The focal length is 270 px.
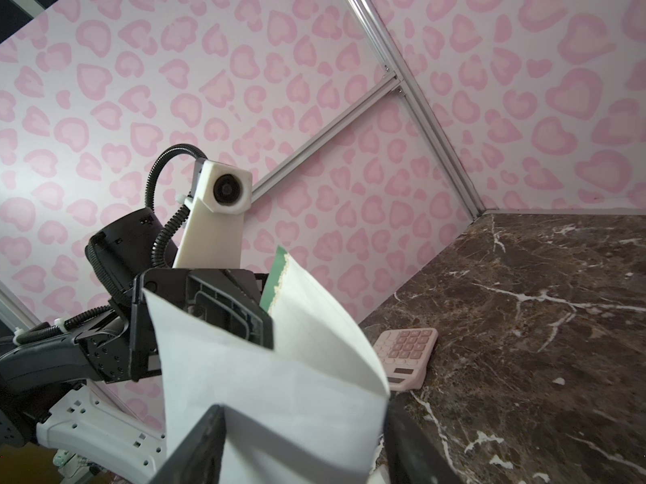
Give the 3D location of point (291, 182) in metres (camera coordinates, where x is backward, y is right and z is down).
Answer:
(-0.685, -0.083, -0.142)

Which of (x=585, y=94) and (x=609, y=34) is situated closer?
(x=609, y=34)

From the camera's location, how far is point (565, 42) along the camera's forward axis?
423 millimetres

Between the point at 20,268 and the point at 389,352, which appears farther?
the point at 20,268

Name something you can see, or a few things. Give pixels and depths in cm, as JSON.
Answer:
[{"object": "pink calculator", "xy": [406, 352], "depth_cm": 47.3}]

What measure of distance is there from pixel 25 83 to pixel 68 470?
1.238 meters

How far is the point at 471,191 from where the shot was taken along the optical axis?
0.757m

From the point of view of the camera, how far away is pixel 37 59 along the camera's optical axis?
1.766 ft

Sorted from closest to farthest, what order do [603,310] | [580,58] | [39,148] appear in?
[603,310]
[580,58]
[39,148]

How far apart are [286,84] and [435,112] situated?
1.239ft

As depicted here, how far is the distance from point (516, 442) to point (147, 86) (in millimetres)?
859

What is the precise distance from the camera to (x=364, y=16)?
66.0 cm

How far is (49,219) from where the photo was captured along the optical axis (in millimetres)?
568

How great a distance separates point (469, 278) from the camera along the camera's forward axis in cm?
55.8

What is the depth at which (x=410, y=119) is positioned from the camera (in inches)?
28.88

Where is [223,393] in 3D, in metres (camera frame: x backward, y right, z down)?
(-0.088, -0.034, 0.048)

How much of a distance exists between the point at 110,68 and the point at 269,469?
2.607ft

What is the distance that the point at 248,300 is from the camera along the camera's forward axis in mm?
142
